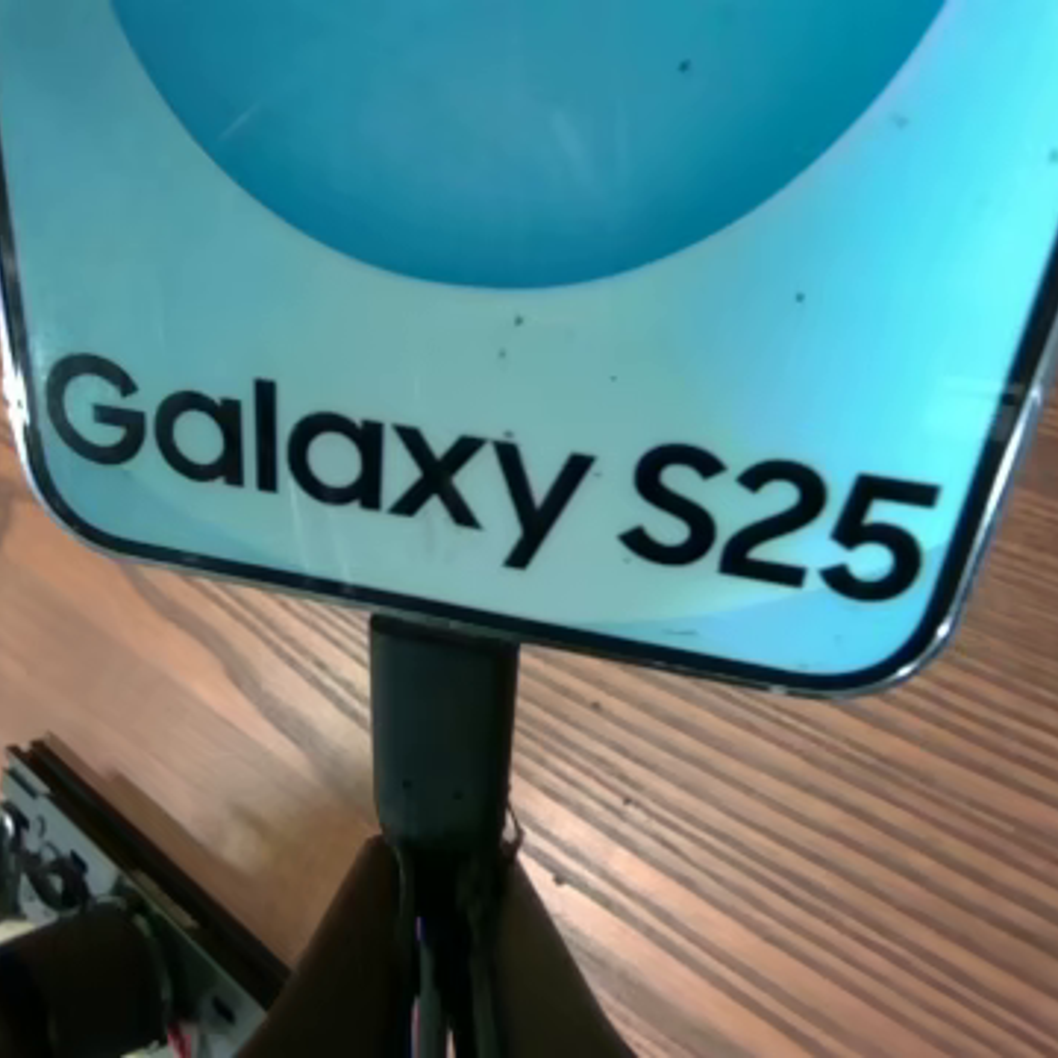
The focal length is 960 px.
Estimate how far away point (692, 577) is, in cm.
5.8
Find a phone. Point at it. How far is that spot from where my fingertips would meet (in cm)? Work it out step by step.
Where the fingertips would meet: pixel (438, 876), depth ≈ 9.5 cm
Phone: pixel (539, 307), depth ≈ 5.5 cm
Forward = object depth − fingertip depth = 5.5 − 9.5 = -4.0 cm
Right of the fingertips ≈ 0.6 cm
Down from the fingertips ≈ -4.7 cm
Total distance = √(forward² + right² + down²) = √((-4.0)² + 0.6² + (-4.7)²) = 6.2 cm
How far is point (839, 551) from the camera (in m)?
0.055
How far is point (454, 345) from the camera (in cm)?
5.7
